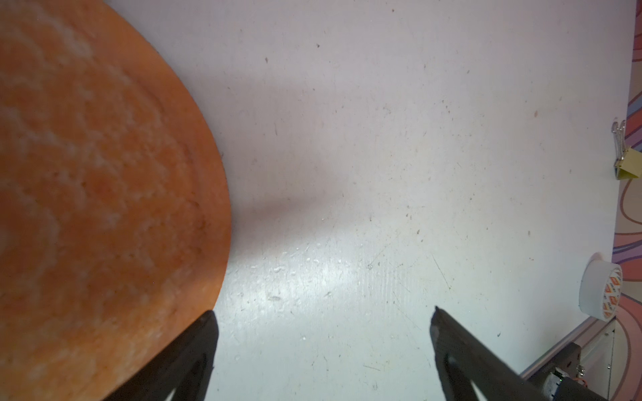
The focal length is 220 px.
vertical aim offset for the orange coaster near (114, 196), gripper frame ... 4 centimetres up.
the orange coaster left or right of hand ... Left.
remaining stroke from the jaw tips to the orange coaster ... 3 centimetres.
